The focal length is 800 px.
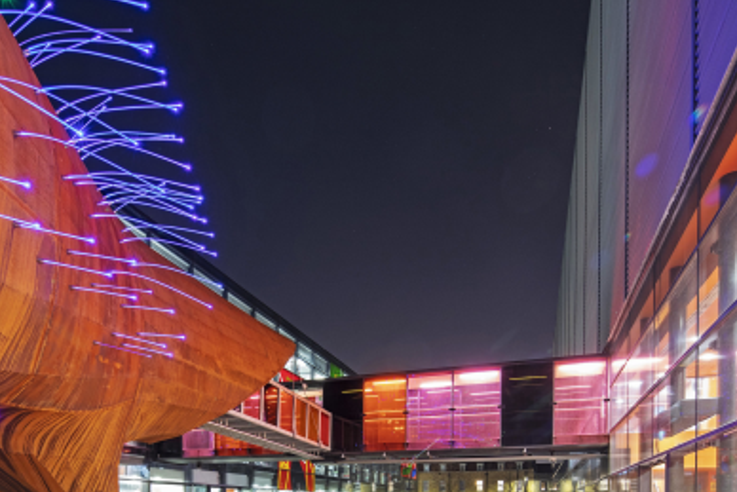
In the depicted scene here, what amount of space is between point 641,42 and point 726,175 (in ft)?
27.5

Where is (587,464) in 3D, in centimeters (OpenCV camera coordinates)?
(938, 941, 3491)

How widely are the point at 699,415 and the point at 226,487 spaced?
90.5ft

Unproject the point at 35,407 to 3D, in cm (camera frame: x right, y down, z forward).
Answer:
(-406, 197, 936)

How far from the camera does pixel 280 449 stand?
1114 inches

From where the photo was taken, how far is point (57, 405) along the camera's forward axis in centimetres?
949

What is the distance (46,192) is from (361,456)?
25.1m

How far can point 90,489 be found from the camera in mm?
12286

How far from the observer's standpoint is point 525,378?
2963 centimetres

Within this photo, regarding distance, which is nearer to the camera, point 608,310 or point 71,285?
point 71,285

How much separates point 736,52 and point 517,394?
2202 centimetres

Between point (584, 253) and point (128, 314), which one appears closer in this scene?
point (128, 314)

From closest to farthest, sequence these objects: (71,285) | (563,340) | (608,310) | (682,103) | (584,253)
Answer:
(71,285) → (682,103) → (608,310) → (584,253) → (563,340)

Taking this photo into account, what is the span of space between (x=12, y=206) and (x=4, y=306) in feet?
3.02

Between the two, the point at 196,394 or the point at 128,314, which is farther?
the point at 196,394

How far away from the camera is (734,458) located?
9.72 meters

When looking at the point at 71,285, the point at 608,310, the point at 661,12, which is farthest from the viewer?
the point at 608,310

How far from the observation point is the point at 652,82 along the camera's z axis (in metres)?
16.3

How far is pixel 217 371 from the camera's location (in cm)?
1348

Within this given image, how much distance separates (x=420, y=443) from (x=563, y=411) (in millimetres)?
5334

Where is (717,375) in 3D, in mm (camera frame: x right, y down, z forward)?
(4542, 1702, 10816)

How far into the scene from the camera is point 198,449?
100 feet

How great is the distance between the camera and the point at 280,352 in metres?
15.7
